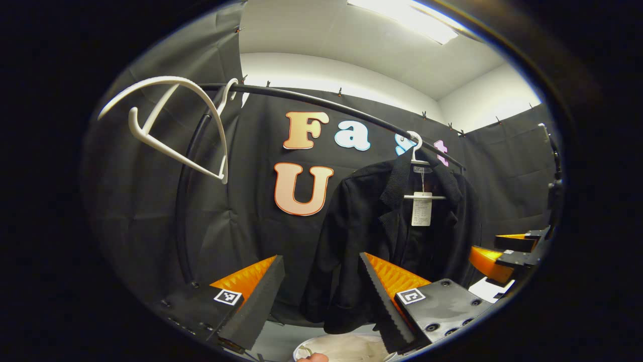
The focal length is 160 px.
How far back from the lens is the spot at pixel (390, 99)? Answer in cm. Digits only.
151.4
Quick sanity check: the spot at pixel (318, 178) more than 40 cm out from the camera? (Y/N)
Y
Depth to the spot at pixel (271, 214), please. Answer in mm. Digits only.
845
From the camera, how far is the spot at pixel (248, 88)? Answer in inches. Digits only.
9.2
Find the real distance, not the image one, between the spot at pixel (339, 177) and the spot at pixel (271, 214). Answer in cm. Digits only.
44.9
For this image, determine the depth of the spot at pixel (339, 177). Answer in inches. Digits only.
35.1
